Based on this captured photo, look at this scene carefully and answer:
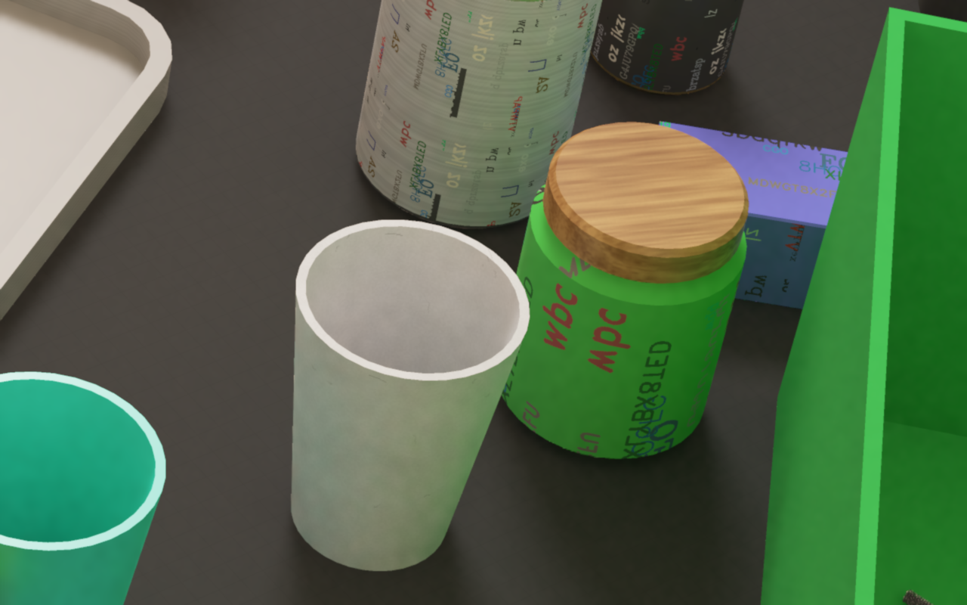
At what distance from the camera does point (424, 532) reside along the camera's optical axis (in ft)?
4.384

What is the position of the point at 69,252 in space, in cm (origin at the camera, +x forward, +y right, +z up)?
(143.2, -14.1, 1.7)

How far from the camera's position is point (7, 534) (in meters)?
1.287

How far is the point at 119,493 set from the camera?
1.263m

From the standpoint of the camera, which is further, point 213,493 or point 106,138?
point 106,138

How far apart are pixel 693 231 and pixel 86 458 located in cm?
21.3

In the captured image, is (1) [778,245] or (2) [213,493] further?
(1) [778,245]

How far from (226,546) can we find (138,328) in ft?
0.336

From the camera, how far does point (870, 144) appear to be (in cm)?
130.1

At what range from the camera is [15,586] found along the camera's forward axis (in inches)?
47.89

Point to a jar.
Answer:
(627, 290)

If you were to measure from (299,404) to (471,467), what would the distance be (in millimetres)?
62

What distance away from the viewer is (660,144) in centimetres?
137.5

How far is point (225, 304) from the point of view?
1.425 meters

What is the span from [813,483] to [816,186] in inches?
8.13

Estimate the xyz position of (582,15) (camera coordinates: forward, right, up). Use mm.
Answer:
(1423, 34, 97)

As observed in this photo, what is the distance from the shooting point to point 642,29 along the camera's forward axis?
1525 millimetres

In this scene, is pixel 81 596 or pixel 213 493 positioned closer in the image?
pixel 81 596
